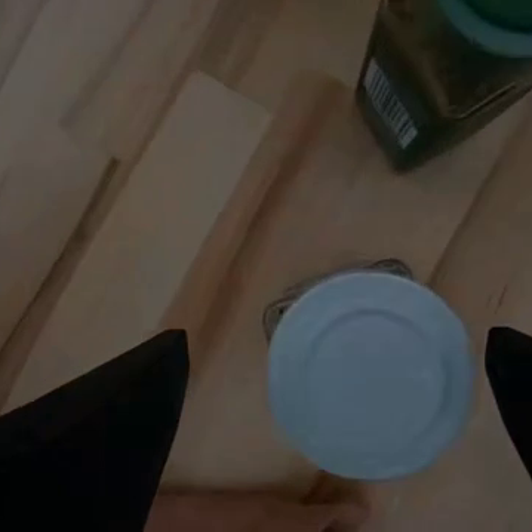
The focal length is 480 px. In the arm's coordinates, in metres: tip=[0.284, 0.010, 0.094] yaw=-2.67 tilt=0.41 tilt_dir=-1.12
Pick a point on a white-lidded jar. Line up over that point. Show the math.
White-lidded jar: pixel (369, 374)
Going straight down, the gripper lands at: (342, 353)
Offset right in the picture ≈ 0.004 m
Offset up in the picture ≈ -0.003 m
Picture right, in the arm's axes = (cos(yaw), sin(yaw)) = (cos(-2.67), sin(-2.67)) = (-0.891, -0.454)
Picture up, in the arm's axes = (-sin(yaw), cos(yaw)) = (0.454, -0.891)
Move = offset right * picture right + offset up * picture up = 0.004 * (-0.891, -0.454) + (-0.003) * (0.454, -0.891) = (-0.005, 0.001) m
New position = tip + move = (0.284, 0.010) + (-0.005, 0.001) = (0.279, 0.011) m
Length of the move = sqrt((-0.005)^2 + 0.001^2) = 0.005 m
Lined up before moving (within 0.02 m)? 0.005 < 0.02, so yes
